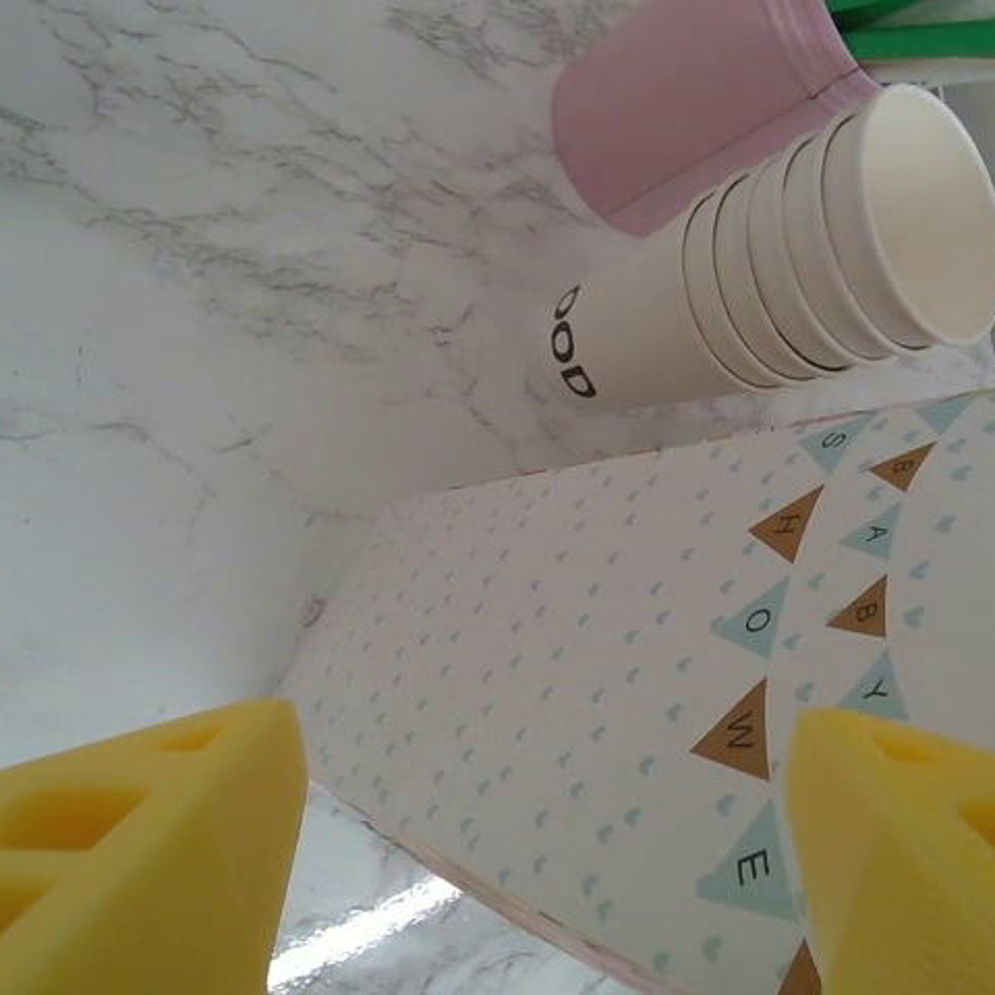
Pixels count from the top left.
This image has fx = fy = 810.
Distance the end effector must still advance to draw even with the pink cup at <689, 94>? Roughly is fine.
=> roughly 33 cm
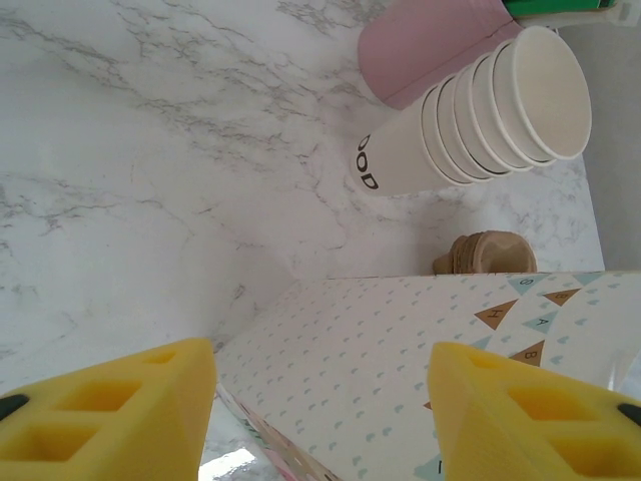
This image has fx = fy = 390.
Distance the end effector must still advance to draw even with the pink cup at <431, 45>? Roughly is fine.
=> roughly 32 cm
